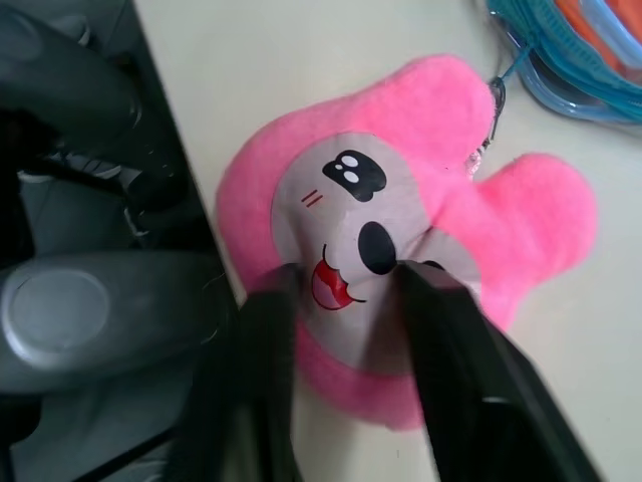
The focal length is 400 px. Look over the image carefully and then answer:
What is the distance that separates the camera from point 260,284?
0.269 feet

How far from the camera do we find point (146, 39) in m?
0.201

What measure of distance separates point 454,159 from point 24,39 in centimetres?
35.6

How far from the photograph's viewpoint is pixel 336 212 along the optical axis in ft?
0.321

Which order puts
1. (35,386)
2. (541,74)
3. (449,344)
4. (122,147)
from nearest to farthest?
(449,344) < (541,74) < (35,386) < (122,147)

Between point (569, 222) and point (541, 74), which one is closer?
point (569, 222)

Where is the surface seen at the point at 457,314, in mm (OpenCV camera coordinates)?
(25, 13, 70)

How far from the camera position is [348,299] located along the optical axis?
0.097m

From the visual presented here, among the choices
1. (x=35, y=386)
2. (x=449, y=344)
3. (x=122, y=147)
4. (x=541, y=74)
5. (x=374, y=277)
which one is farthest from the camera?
(x=122, y=147)

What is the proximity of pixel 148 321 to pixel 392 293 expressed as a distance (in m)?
0.260

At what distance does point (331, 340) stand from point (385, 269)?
2.3 cm

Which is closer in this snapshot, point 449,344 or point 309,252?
point 449,344

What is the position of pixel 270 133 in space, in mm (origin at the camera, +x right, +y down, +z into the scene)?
(-13, -30, 110)

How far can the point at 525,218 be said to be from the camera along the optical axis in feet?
0.358

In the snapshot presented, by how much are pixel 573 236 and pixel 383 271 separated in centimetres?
5.7

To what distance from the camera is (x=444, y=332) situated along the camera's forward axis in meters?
0.069

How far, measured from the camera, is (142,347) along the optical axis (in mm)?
309

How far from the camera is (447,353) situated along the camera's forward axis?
0.220ft

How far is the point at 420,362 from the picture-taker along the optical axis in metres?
0.081

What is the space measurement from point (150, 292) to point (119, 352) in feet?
0.161

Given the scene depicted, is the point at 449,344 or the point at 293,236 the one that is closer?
the point at 449,344

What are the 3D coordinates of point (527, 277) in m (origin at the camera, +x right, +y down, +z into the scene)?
(0.057, 0.010, 0.106)

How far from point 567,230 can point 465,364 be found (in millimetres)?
68
